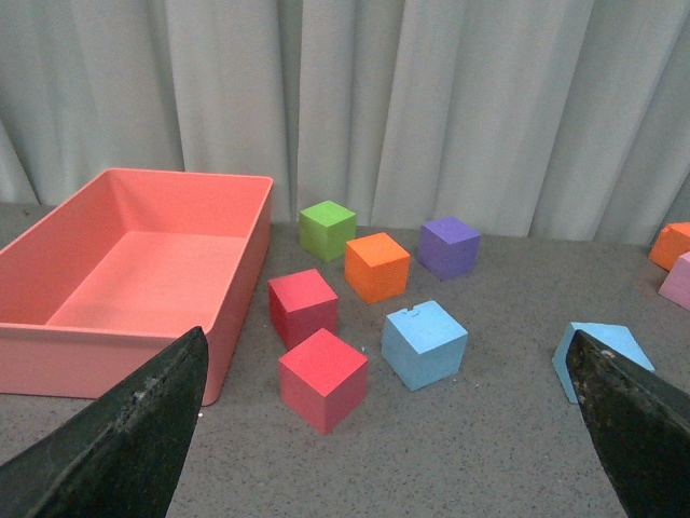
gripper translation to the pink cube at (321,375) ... left 2.8 cm, then down 20.2 cm, then forward 20.1 cm
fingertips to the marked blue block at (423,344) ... 32.6 cm
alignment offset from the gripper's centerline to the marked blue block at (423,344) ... right 6.8 cm, then down 20.5 cm
